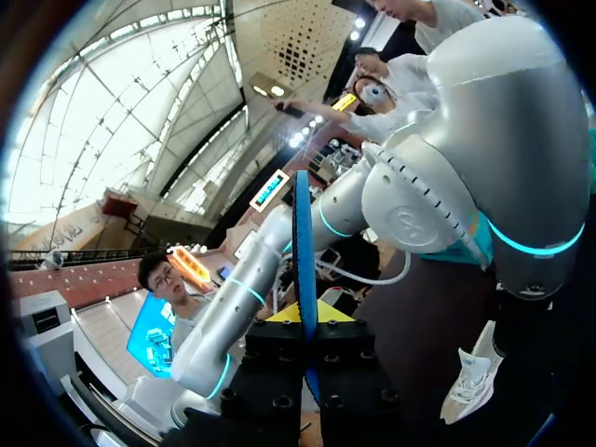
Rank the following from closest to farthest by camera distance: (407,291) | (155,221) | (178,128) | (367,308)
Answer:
(407,291) < (367,308) < (178,128) < (155,221)

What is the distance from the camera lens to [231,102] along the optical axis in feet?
16.623

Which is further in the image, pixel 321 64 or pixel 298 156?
pixel 298 156

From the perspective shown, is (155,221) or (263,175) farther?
(263,175)

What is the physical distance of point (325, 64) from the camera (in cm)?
499.9

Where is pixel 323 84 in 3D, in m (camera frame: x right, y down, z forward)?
(0.445, -5.150, 5.585)

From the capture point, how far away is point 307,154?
7.135m

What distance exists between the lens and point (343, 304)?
147.8cm

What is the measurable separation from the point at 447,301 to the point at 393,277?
0.365m

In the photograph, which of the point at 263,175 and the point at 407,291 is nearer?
the point at 407,291

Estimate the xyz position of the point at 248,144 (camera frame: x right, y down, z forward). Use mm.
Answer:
(-2320, -3110, 6509)

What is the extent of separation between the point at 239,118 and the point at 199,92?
2200 millimetres

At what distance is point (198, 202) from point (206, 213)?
0.649m

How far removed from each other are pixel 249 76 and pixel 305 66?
1.983 meters

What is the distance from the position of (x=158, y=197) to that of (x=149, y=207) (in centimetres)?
41.8

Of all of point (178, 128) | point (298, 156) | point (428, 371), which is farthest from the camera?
point (298, 156)

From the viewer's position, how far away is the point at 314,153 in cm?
703.8

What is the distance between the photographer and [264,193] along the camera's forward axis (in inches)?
291.20

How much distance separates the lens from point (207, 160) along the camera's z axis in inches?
227.28

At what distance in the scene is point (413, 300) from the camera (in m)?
0.628

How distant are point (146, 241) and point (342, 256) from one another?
615.0 centimetres

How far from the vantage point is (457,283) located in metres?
0.482

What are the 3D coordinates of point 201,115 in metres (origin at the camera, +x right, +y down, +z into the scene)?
(-3.227, -3.365, 4.402)
